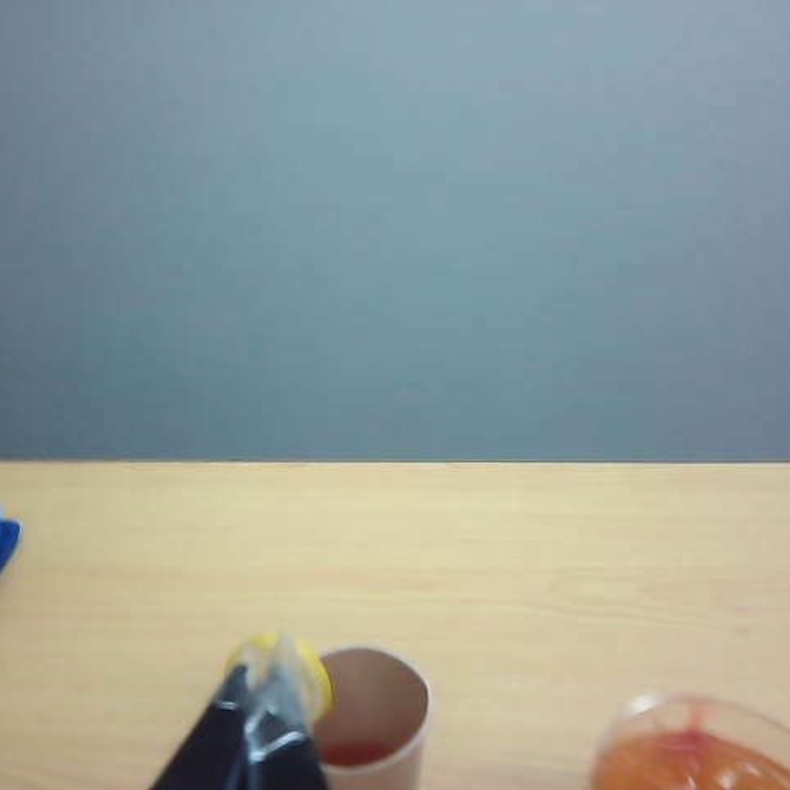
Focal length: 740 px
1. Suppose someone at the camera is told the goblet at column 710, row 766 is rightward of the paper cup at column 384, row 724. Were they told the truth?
Yes.
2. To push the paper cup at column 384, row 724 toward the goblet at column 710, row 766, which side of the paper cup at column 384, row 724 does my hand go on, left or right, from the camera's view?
Left.
